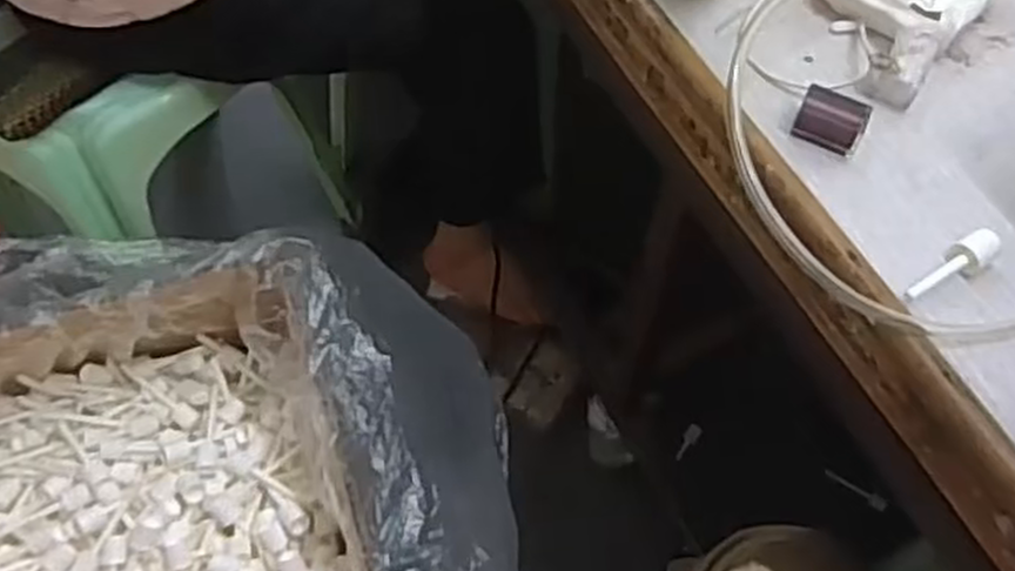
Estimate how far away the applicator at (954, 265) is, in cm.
49.1
